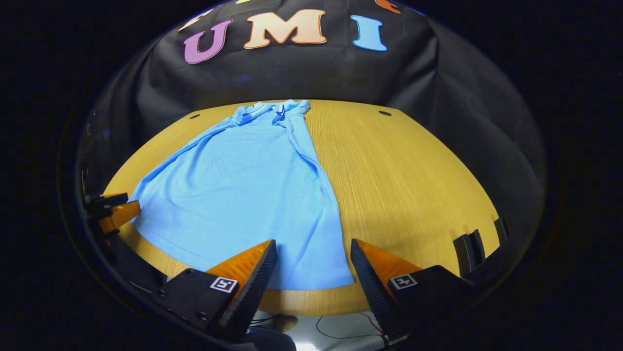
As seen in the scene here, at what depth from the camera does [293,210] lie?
0.189 m

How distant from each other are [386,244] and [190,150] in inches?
17.26

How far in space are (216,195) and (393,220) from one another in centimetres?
25.1

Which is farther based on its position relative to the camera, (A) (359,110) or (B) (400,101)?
(B) (400,101)

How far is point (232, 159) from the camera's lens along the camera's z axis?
262 millimetres

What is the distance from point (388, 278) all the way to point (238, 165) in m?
0.271

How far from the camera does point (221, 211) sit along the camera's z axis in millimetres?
180

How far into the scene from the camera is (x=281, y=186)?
0.219 m

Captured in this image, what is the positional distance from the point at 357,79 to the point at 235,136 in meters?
0.603

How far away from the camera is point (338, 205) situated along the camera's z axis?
194 mm

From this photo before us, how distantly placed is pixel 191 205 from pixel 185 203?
1.6 centimetres

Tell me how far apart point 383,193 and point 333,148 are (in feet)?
0.454

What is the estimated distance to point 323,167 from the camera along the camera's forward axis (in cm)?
24.9

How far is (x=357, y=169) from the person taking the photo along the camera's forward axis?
0.816ft

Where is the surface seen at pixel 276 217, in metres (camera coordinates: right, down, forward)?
(-0.043, 0.052, 0.182)

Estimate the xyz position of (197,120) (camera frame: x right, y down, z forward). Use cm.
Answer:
(-47.7, -27.9, 46.9)

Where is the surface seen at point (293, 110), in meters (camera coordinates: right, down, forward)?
(-0.060, -0.248, 0.450)

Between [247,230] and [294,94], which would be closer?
[247,230]

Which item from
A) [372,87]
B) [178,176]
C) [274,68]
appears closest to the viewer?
[178,176]

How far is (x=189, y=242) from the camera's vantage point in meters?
0.137

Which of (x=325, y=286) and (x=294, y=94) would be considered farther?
(x=294, y=94)

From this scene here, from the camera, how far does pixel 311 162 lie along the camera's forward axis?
0.238 m

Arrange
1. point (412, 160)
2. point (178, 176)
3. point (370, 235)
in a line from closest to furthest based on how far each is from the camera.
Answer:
1. point (370, 235)
2. point (178, 176)
3. point (412, 160)
